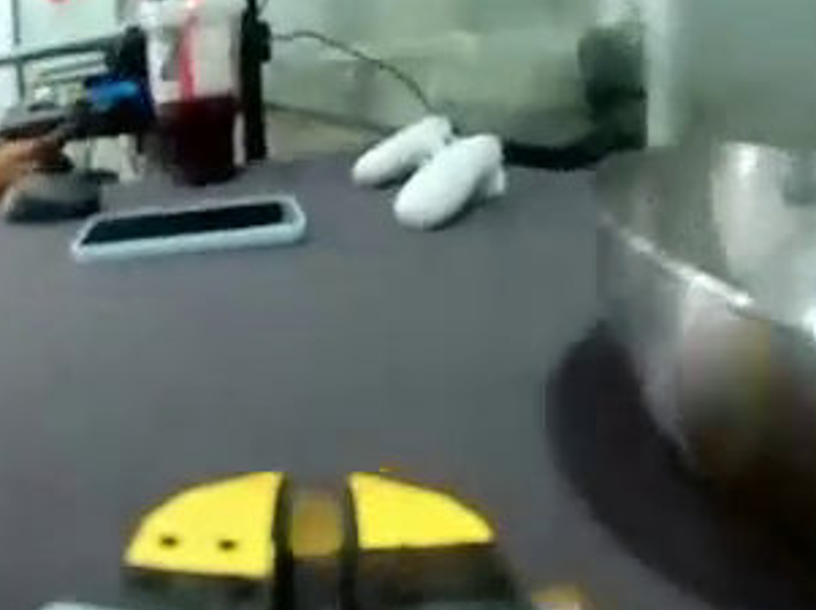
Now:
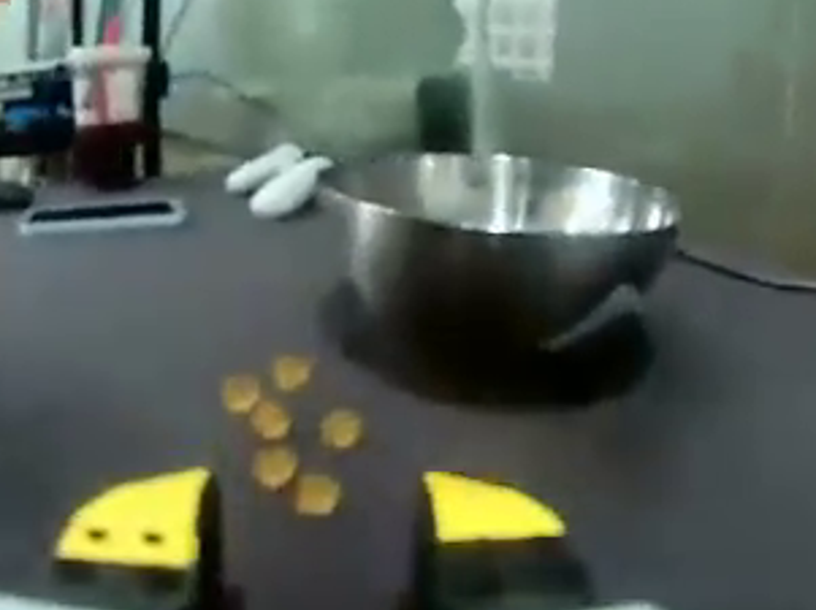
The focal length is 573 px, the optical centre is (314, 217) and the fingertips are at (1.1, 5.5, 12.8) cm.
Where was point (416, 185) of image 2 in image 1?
[717, 201]
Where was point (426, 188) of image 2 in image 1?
[734, 205]
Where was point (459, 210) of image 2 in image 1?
[774, 247]
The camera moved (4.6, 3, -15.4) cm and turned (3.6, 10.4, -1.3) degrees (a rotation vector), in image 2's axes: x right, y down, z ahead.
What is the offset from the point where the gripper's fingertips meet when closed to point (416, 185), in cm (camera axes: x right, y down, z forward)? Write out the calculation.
In image 1: (717, 201)
Lens distortion: too large to triangulate
Depth ≈ 37.2 cm
Right of the camera = (x - centre x) * depth / focal length = (416 - 314) * 37.2 / 573 = 6.6 cm
Down from the camera = (y - centre y) * depth / focal length = (185 - 217) * 37.2 / 573 = -2.1 cm
From the fingertips = (right, down, depth) - fingertips = (6.6, -2.1, 37.2) - (1.1, 5.5, 12.8) = (5.5, -7.6, 24.4) cm
Between the fingers? no
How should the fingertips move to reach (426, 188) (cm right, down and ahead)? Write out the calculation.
In image 1: (734, 205)
Lens distortion: too large to triangulate
Depth ≈ 37.2 cm
Right of the camera = (x - centre x) * depth / focal length = (426 - 314) * 37.2 / 573 = 7.3 cm
Down from the camera = (y - centre y) * depth / focal length = (188 - 217) * 37.2 / 573 = -1.9 cm
From the fingertips = (right, down, depth) - fingertips = (7.3, -1.9, 37.2) - (1.1, 5.5, 12.8) = (6.2, -7.4, 24.4) cm
Between the fingers? no
